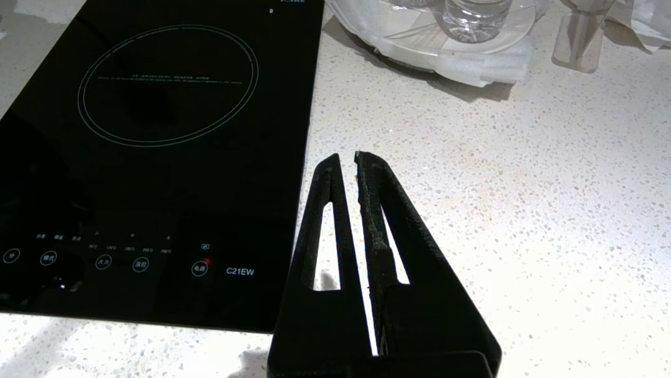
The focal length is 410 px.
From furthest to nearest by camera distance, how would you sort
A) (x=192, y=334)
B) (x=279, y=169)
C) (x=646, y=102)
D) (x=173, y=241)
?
(x=646, y=102) > (x=279, y=169) > (x=173, y=241) > (x=192, y=334)

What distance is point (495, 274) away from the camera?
31.6 cm

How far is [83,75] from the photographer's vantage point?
42.8 centimetres

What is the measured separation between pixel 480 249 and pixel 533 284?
0.044 metres

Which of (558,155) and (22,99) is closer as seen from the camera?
(558,155)

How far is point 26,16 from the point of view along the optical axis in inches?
19.43

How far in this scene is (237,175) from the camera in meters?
0.356

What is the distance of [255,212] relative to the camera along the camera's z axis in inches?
13.25

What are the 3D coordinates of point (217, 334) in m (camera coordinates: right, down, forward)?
(-0.084, 0.103, 0.287)

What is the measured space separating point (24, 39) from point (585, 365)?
2.139ft

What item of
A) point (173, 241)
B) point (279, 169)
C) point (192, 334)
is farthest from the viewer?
point (279, 169)

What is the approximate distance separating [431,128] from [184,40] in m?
0.299

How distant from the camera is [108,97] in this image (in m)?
0.408

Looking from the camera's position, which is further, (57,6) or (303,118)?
(57,6)

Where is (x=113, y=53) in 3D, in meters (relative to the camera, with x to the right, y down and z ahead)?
(-0.254, -0.155, 0.448)

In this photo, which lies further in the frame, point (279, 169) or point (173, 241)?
point (279, 169)

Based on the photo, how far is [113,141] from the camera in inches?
14.79

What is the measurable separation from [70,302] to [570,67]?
52.7 centimetres

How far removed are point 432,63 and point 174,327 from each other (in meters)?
0.329

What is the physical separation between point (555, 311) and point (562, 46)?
0.316 meters

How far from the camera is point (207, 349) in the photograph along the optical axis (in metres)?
0.282

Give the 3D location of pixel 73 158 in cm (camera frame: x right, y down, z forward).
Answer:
(-24.3, -2.8, 36.4)

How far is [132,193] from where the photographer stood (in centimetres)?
34.5
